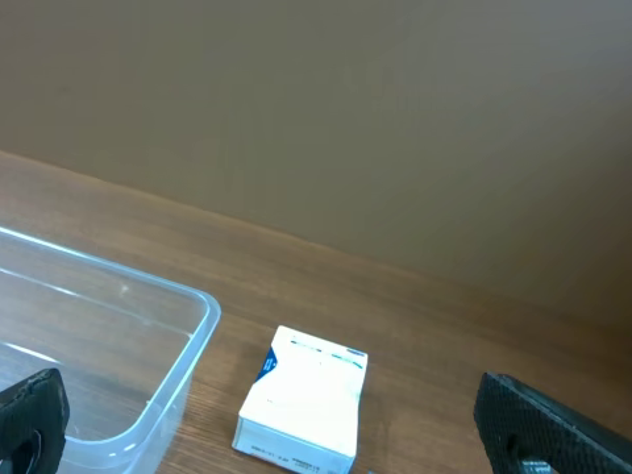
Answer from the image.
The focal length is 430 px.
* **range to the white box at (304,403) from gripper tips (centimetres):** 22
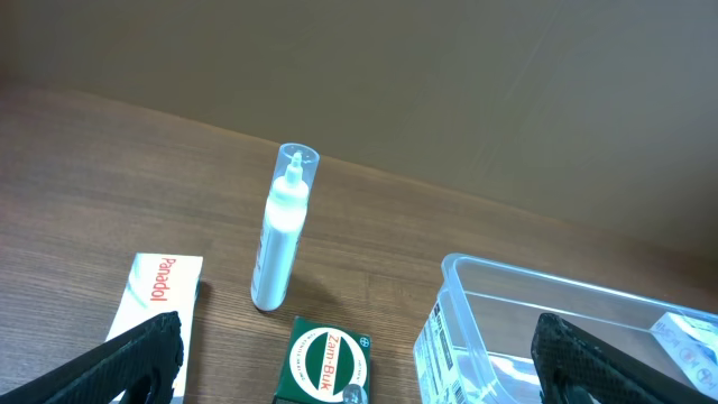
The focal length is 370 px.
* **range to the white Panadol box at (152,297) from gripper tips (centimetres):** 21
